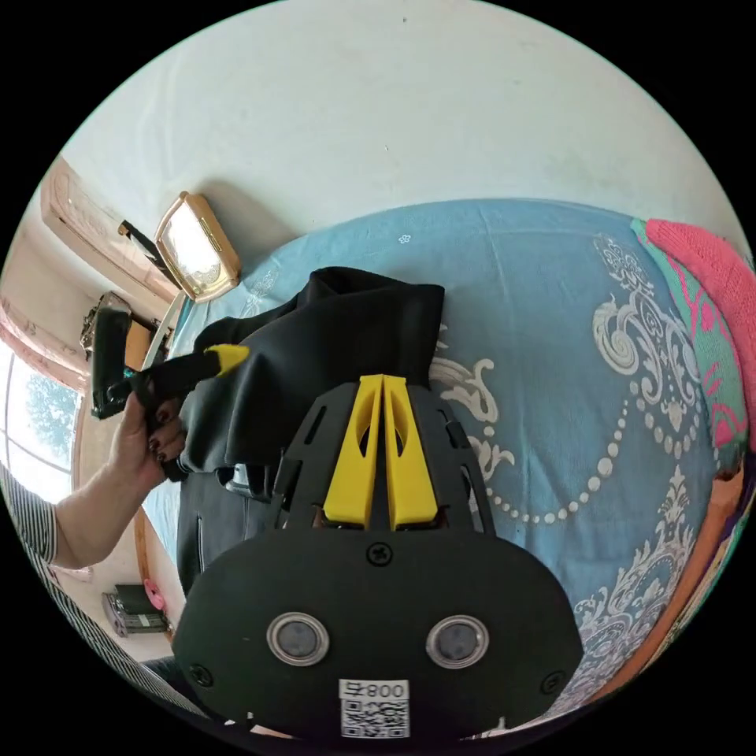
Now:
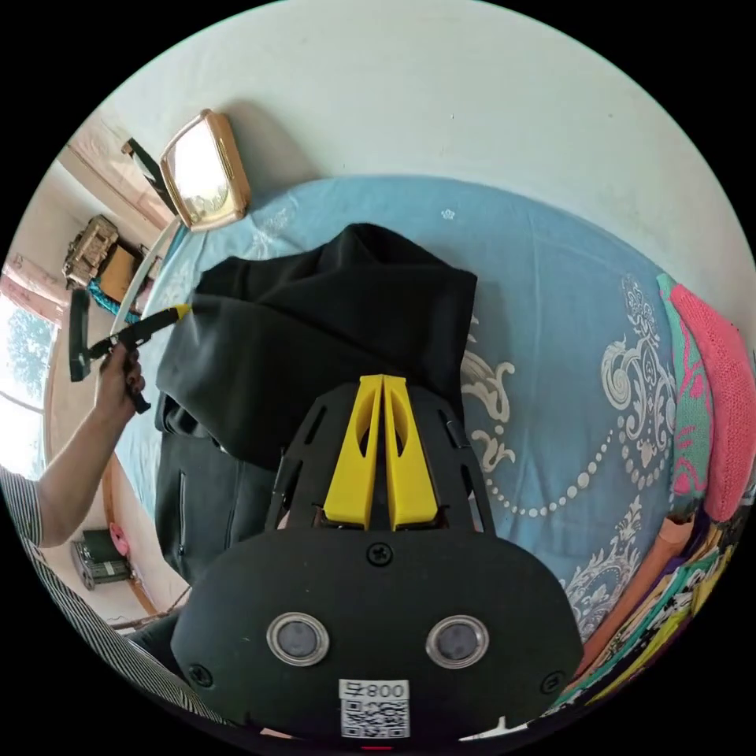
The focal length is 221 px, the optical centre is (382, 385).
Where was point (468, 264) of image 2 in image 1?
[428, 277]
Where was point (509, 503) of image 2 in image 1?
[517, 512]
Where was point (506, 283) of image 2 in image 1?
[469, 283]
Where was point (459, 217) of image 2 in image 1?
[415, 238]
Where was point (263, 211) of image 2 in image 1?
[253, 276]
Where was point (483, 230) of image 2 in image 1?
[439, 242]
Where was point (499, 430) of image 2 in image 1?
[489, 431]
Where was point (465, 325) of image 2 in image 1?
[433, 334]
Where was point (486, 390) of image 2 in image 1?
[466, 393]
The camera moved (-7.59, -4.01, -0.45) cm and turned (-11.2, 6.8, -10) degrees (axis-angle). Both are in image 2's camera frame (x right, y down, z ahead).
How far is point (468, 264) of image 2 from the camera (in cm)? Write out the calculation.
In image 1: (428, 277)
Lens distortion: too large to triangulate
Estimated depth ≈ 36.7 cm
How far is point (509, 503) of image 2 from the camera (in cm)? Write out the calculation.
In image 1: (517, 512)
Lens distortion: too large to triangulate
Estimated depth ≈ 27.9 cm
